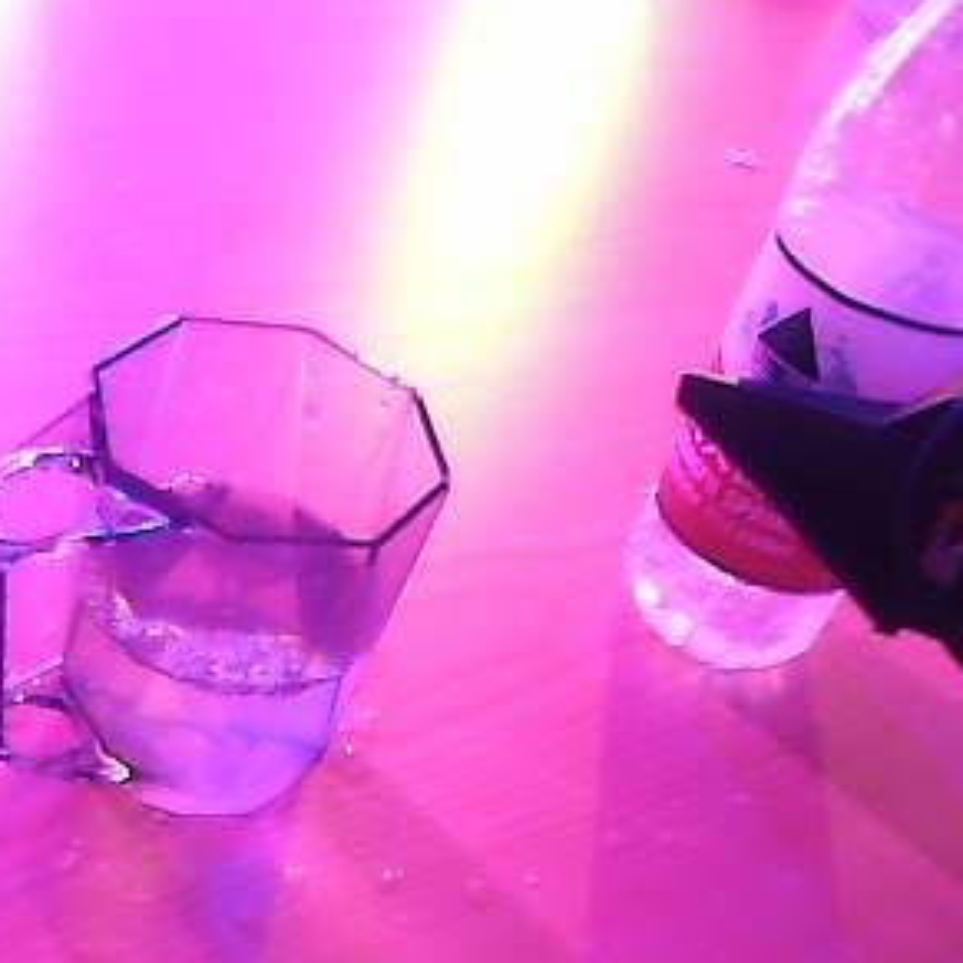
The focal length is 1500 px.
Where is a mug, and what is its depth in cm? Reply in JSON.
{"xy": [193, 550], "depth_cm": 30.8}
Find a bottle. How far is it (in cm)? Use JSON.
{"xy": [938, 177], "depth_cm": 37.1}
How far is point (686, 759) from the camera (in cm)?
43.9
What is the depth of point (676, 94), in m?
0.811
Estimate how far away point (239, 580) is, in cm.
31.5
